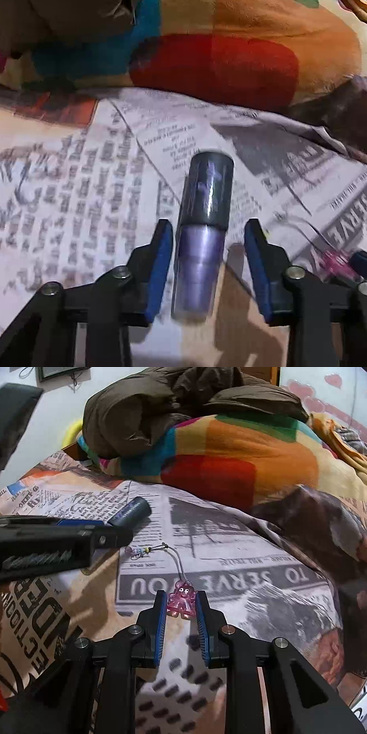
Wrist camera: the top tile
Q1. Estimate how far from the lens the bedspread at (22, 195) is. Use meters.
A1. It's about 0.119 meters away.

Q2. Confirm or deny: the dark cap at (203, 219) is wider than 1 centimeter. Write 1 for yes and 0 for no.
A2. 1

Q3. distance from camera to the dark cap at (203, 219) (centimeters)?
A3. About 11.6 centimeters.

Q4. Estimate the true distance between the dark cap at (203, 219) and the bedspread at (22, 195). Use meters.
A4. Estimated: 0.114 meters.

